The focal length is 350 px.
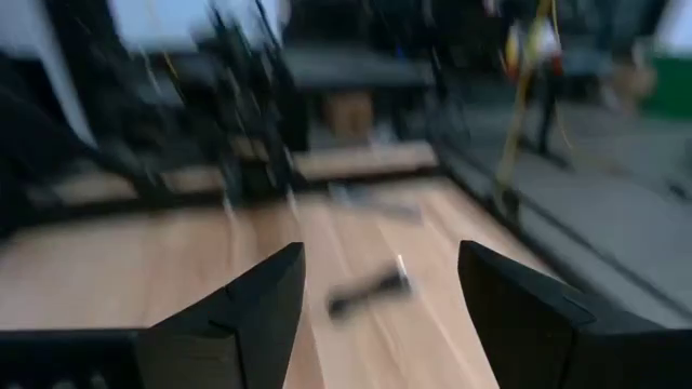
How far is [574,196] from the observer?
8.078 feet

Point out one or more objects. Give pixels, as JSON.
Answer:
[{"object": "black cable", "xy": [368, 291]}]

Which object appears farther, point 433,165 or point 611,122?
point 611,122

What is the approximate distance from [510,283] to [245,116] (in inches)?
15.97

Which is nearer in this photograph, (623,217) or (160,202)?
(160,202)

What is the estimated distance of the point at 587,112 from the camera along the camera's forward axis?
172.76 inches

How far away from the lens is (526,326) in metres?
0.071

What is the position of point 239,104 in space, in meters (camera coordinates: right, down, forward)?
(-0.137, -0.108, 0.421)

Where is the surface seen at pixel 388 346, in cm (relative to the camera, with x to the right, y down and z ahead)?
(3.8, 16.1, 36.3)

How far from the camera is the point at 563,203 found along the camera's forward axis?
236.8 cm

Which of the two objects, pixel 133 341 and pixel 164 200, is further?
pixel 164 200

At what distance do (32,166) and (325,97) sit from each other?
0.645 meters

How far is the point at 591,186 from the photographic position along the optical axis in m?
2.598

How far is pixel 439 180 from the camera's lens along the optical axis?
28.00 inches

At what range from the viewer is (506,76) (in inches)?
90.99

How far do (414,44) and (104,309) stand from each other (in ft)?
10.901

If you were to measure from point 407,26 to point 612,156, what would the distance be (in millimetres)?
2195

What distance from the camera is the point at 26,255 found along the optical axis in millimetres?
487
